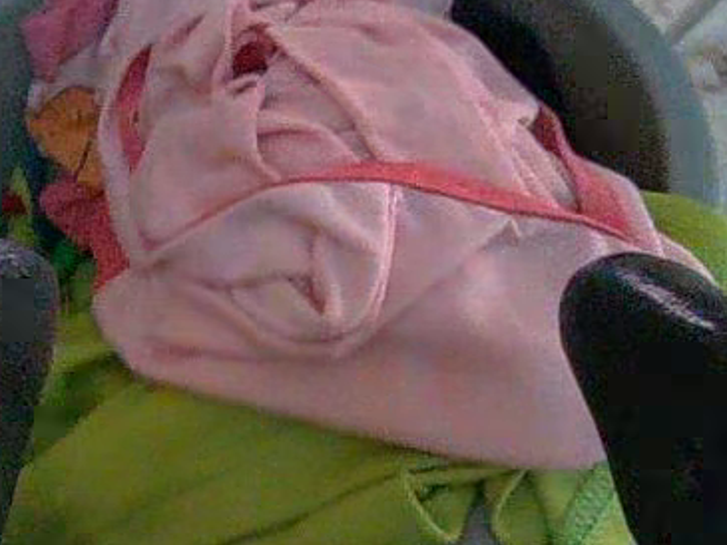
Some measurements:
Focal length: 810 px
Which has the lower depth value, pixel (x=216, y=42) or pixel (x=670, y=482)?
Pixel (x=670, y=482).

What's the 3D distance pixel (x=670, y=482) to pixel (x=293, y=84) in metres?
0.179 m.

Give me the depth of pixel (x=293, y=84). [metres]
0.238 m.

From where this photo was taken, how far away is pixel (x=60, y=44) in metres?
0.358 m.

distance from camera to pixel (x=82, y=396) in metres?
0.248 m.

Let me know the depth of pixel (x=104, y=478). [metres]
0.214 m.

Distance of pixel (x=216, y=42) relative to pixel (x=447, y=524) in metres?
0.165 m.

